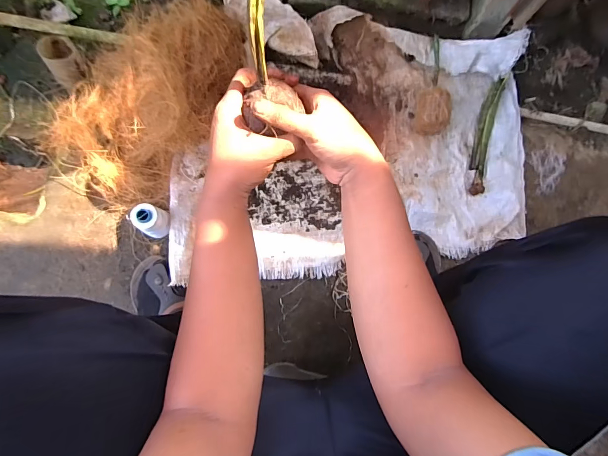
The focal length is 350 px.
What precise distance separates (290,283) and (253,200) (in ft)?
0.644

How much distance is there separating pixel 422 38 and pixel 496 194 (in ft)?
1.353

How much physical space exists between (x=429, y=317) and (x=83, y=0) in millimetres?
936

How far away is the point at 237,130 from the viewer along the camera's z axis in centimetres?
37.4

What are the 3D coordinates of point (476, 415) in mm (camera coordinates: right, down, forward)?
(147, 160, 300)

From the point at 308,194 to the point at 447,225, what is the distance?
0.323 metres

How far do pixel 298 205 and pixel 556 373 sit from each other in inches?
21.25

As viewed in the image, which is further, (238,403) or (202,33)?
(202,33)

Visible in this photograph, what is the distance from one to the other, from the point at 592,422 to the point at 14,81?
3.590 ft

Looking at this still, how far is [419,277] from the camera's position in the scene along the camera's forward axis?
367 millimetres

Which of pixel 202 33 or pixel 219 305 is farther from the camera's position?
pixel 202 33

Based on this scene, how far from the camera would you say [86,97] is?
2.248ft

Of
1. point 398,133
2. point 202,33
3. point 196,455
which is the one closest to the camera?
point 196,455

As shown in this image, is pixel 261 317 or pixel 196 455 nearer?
pixel 196 455

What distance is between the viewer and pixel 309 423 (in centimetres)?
40.9

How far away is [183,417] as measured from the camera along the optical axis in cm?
32.7

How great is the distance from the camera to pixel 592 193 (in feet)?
2.761

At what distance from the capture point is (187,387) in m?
0.343

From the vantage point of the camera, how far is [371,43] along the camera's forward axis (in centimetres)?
82.9

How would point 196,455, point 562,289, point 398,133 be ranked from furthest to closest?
point 398,133, point 562,289, point 196,455

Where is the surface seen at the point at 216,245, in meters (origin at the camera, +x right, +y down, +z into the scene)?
(-0.093, 0.018, 0.371)

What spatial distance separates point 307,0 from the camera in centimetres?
78.3

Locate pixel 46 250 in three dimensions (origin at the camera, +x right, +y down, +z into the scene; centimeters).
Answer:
(-51.5, 4.6, 70.2)
